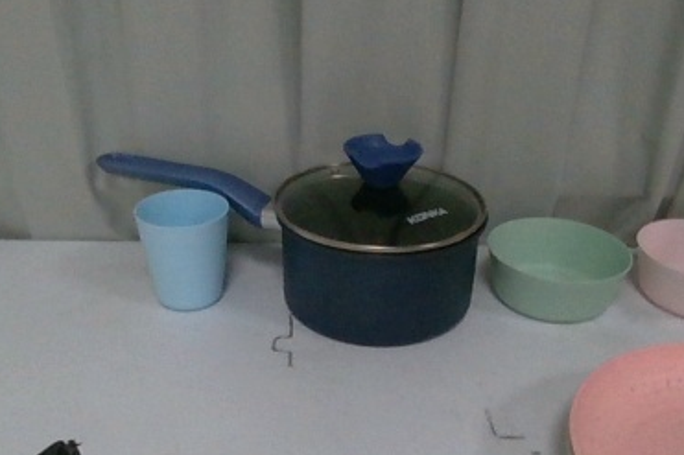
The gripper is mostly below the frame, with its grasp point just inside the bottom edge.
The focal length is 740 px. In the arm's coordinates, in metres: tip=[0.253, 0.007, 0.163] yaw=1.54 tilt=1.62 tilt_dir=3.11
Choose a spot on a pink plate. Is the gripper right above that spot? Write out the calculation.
Pink plate: at (646, 413)
Spot straight below the gripper: below the image
Gap right in the image ≈ 0.222 m
Gap up in the image ≈ 0.311 m
Image right, in the arm's axes = (cos(yaw), sin(yaw)) = (cos(1.54), sin(1.54)) = (0.031, 1.000)
Image up, in the arm's axes = (-sin(yaw), cos(yaw)) = (-1.000, 0.031)
Move = gap right * image right + gap up * image up = 0.222 * (0.031, 1.000) + 0.311 * (-1.000, 0.031) = (-0.304, 0.232) m
New position = tip + move = (0.253, 0.007) + (-0.304, 0.232) = (-0.051, 0.239) m
Length of the move = sqrt((-0.304)^2 + 0.232^2) = 0.382 m
Lined up (within 0.02 m)? 0.382 >= 0.02, so no
